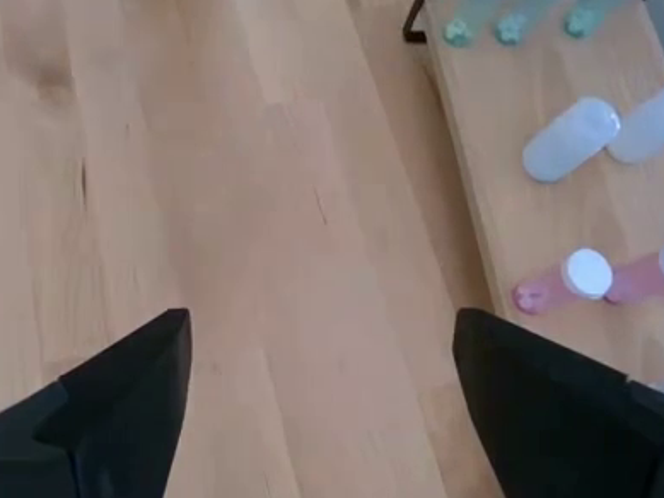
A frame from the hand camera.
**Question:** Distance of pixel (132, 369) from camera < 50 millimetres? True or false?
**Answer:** False.

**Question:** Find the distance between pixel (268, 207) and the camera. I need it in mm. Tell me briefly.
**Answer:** The camera sees pixel (268, 207) at a depth of 408 millimetres.

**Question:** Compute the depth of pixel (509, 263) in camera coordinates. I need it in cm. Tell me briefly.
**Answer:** The z-distance from the camera to pixel (509, 263) is 38.1 centimetres.

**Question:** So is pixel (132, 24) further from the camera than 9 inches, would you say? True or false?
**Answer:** True.

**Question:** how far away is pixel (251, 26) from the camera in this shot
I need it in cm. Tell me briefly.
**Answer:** From the viewpoint of this photo, pixel (251, 26) is 45.7 centimetres away.

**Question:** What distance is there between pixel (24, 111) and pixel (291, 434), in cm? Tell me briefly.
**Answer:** Measured in 3D, the distance from pixel (24, 111) to pixel (291, 434) is 30.2 centimetres.

